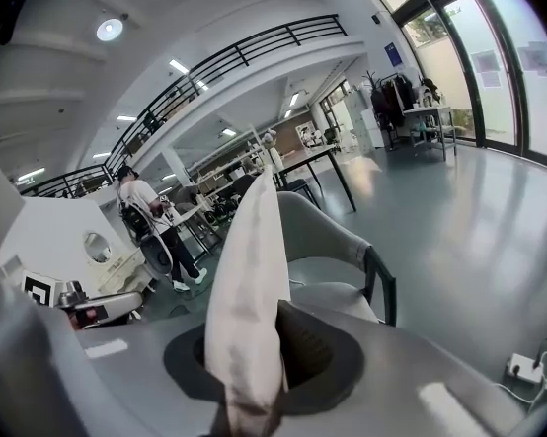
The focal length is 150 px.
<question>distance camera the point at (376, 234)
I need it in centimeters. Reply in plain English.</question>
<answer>The z-distance from the camera to the point at (376, 234) is 110.7 cm.</answer>
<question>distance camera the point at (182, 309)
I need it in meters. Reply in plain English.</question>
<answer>From the viewpoint of this photo, the point at (182, 309) is 0.990 m away.</answer>
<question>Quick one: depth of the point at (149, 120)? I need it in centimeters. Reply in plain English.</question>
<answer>The camera is separated from the point at (149, 120) by 286.3 cm.</answer>
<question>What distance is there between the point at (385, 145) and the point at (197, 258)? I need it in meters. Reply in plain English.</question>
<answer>The point at (385, 145) and the point at (197, 258) are 4.547 m apart.</answer>
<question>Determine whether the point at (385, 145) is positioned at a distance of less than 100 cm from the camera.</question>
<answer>No.</answer>
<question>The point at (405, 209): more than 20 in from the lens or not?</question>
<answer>Yes.</answer>
